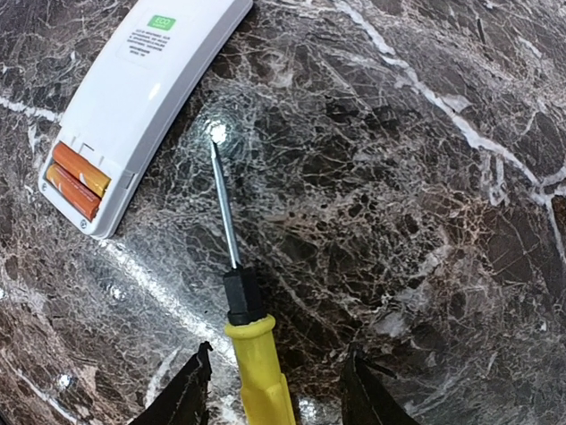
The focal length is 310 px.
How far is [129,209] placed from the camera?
0.414ft

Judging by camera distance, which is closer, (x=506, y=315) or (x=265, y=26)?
(x=506, y=315)

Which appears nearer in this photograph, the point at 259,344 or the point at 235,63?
the point at 259,344

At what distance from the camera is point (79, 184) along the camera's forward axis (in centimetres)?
11.6

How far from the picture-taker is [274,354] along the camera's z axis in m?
0.102

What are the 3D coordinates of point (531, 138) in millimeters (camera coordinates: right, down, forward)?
(114, -34, 106)

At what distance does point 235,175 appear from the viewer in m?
0.121

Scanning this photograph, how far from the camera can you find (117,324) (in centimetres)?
12.3

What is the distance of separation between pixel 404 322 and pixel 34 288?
7.53 inches

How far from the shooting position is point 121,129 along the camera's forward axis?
0.112 metres

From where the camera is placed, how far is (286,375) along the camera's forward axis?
0.112 metres

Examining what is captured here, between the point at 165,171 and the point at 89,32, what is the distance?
4.63 inches

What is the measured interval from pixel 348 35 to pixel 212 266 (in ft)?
0.382

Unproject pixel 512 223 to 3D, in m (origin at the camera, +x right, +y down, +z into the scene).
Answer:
(0.097, 0.004, 0.105)

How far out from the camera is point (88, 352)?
0.124 metres

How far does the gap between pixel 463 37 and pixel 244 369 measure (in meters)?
0.173

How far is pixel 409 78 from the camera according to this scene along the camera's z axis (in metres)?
0.115

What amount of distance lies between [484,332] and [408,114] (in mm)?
97

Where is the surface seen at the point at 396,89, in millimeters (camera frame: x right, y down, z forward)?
(48, -51, 116)

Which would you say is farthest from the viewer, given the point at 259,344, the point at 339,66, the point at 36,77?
the point at 36,77

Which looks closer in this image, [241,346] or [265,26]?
[241,346]

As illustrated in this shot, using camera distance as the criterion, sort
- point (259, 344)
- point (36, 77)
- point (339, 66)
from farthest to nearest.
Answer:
1. point (36, 77)
2. point (339, 66)
3. point (259, 344)

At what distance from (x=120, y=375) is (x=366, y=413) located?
119mm
